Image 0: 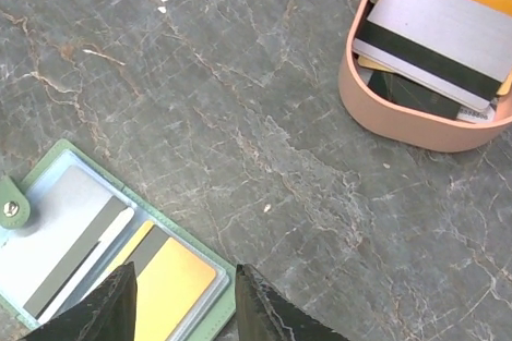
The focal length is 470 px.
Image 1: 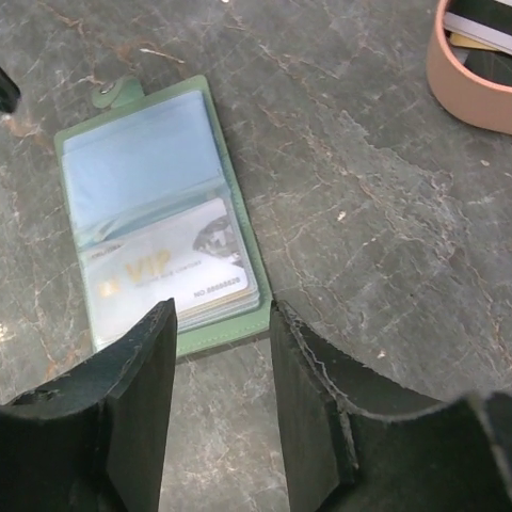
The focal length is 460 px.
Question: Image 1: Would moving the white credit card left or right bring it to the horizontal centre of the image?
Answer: Right

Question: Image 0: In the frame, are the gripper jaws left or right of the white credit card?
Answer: Left

